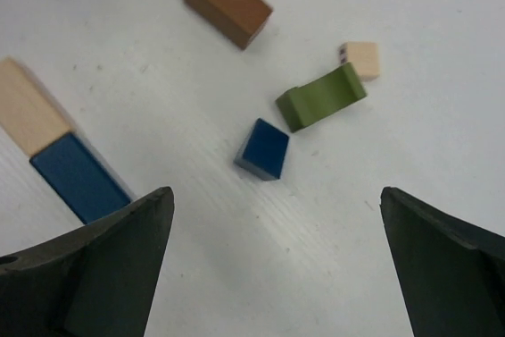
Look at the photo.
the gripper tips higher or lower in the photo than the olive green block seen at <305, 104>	Lower
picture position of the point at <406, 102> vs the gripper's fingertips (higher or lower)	Higher
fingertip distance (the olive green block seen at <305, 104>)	12cm
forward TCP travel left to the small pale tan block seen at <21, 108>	7cm
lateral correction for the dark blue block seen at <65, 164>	Left
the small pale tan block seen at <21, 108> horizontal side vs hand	Left
